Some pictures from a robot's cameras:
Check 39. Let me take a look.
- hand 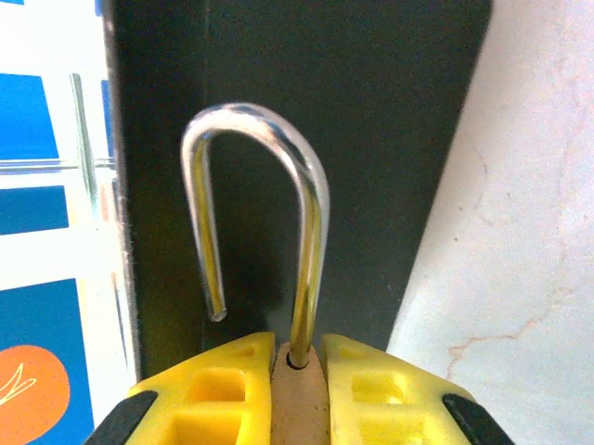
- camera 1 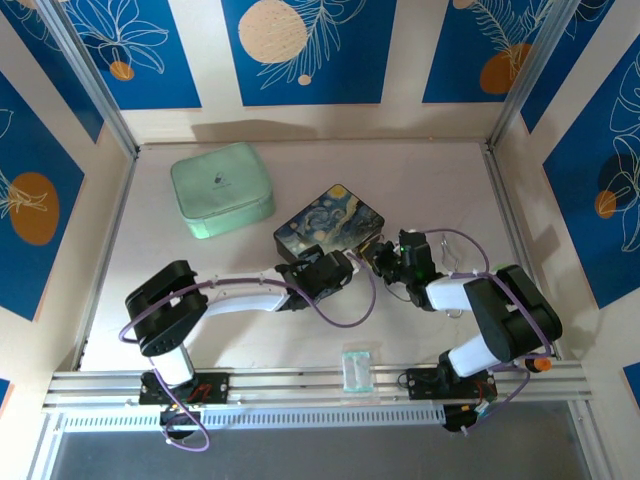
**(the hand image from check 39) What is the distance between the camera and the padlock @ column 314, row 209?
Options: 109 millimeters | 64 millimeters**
64 millimeters

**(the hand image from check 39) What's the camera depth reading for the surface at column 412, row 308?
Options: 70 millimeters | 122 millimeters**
122 millimeters

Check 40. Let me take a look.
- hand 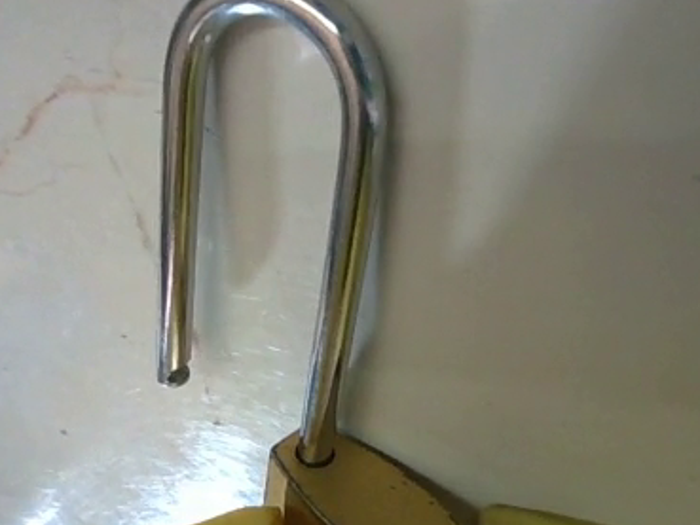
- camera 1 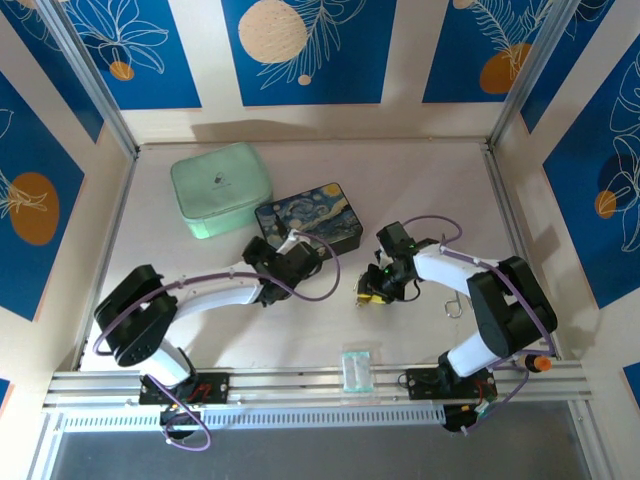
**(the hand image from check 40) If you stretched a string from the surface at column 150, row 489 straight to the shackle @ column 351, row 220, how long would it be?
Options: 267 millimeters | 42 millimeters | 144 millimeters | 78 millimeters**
78 millimeters

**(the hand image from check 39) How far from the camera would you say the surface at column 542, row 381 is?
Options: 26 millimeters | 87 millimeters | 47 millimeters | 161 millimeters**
87 millimeters

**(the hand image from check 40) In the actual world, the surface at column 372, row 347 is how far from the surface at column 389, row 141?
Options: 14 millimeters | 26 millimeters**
26 millimeters

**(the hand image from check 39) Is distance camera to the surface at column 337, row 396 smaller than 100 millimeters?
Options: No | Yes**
Yes

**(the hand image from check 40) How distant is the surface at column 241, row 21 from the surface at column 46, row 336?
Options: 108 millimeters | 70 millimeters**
70 millimeters

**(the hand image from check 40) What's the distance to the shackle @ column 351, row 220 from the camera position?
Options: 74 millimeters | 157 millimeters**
74 millimeters

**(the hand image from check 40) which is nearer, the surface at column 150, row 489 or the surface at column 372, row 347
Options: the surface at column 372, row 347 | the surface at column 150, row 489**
the surface at column 372, row 347

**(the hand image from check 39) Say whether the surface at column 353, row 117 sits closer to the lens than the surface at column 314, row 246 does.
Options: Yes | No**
No

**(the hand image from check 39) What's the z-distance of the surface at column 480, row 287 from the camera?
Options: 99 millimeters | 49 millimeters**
99 millimeters

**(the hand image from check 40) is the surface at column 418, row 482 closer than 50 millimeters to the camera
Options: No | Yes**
No

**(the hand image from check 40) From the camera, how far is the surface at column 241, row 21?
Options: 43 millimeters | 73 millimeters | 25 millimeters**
73 millimeters

